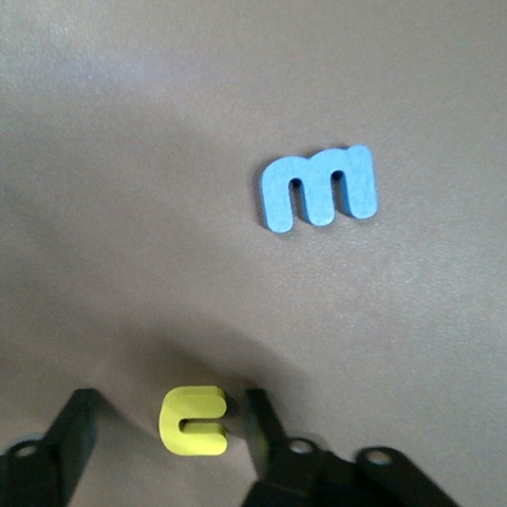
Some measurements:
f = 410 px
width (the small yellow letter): 23 millimetres
